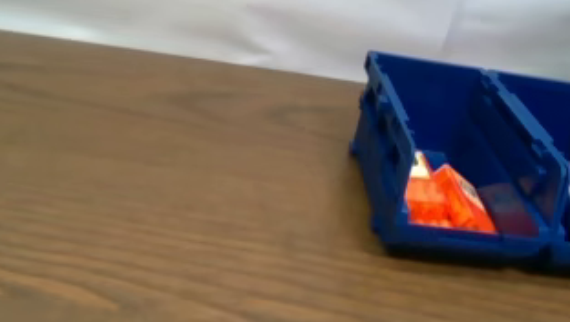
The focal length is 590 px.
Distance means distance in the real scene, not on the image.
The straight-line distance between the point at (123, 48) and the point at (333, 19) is 0.211 m.
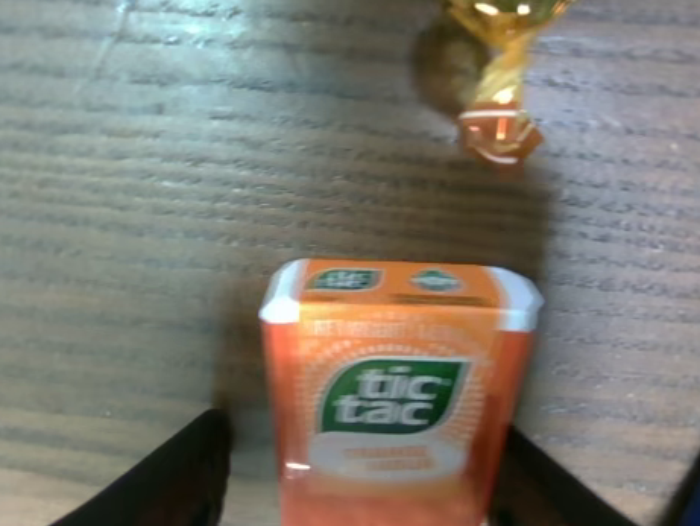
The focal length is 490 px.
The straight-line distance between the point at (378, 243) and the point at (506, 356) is 0.027 m.
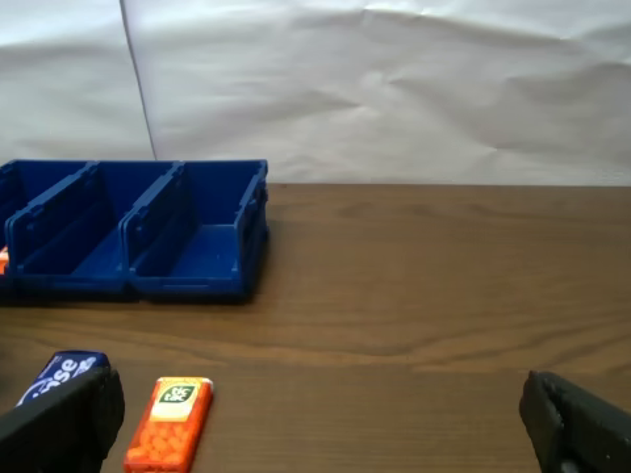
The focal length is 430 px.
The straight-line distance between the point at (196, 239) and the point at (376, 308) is 0.220 m.
